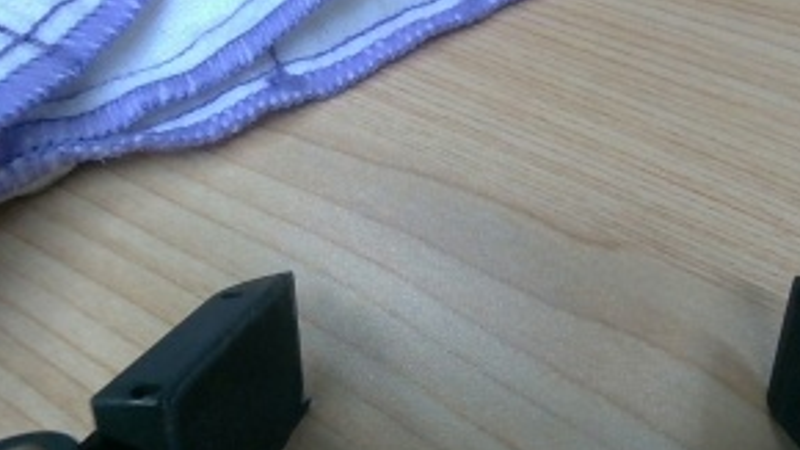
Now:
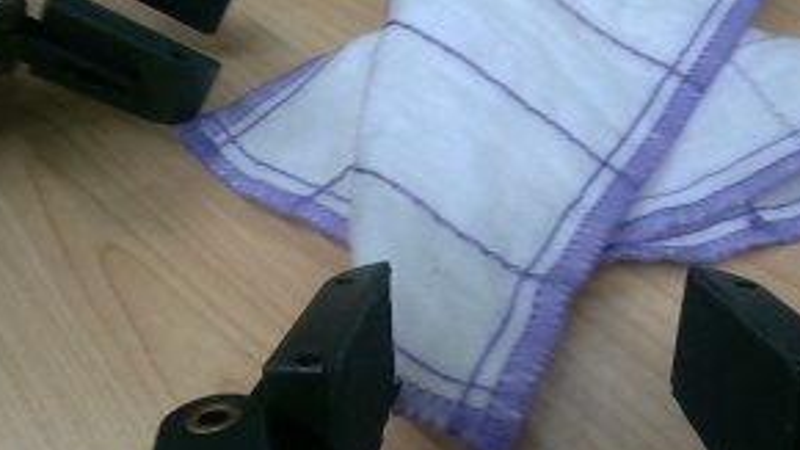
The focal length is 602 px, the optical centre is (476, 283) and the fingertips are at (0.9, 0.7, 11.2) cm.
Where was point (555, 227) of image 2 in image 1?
out of view
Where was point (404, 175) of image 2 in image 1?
out of view
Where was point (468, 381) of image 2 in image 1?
out of view
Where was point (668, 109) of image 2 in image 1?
out of view
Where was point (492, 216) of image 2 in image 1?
out of view
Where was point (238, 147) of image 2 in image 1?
out of view
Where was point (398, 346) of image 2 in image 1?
out of view
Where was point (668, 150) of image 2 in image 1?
[146, 8]
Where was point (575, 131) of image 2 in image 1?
out of view
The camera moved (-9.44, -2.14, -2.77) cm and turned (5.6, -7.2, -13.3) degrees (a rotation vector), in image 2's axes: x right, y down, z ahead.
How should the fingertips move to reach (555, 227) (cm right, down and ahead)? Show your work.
In image 1: out of view, so can't triangulate
Estimated depth ≈ 14.1 cm
Right of the camera = (x - centre x) × depth / focal length = (555 - 476) × 14.1 / 602 = 1.9 cm
Down from the camera = (y - centre y) × depth / focal length = (227 - 283) × 14.1 / 602 = -1.3 cm
Offset = (right, down, depth) - fingertips = (1.9, -1.3, 14.1) - (0.9, 0.7, 11.2) = (1.0, -2.0, 2.9) cm
If I closed now, would that point be between the fingertips? no
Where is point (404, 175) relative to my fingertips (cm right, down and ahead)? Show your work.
In image 1: out of view, so can't triangulate
Estimated depth ≈ 14.3 cm
Right of the camera = (x - centre x) × depth / focal length = (404 - 476) × 14.3 / 602 = -1.7 cm
Down from the camera = (y - centre y) × depth / focal length = (175 - 283) × 14.3 / 602 = -2.6 cm
Offset = (right, down, depth) - fingertips = (-1.7, -2.6, 14.3) - (0.9, 0.7, 11.2) = (-2.6, -3.3, 3.1) cm
If I closed now, would that point be between the fingertips? no
